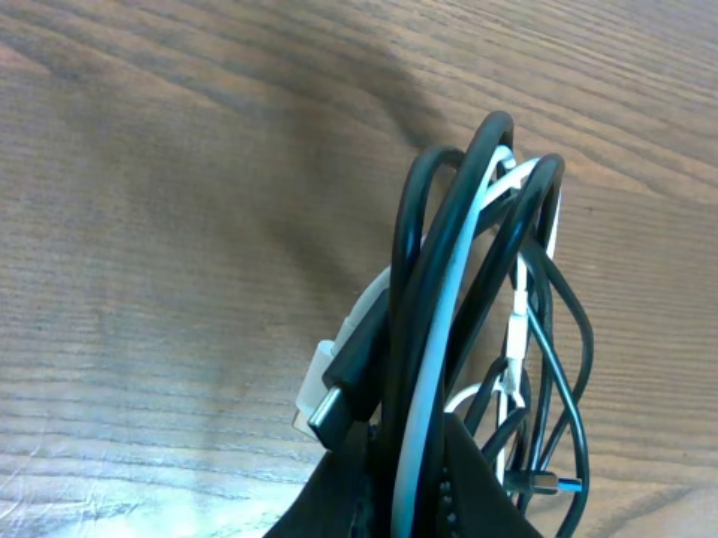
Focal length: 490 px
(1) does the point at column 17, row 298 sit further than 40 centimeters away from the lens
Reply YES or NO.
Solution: NO.
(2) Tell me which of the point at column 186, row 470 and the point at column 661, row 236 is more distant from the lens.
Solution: The point at column 661, row 236.
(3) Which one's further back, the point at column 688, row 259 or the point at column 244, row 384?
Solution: The point at column 688, row 259.
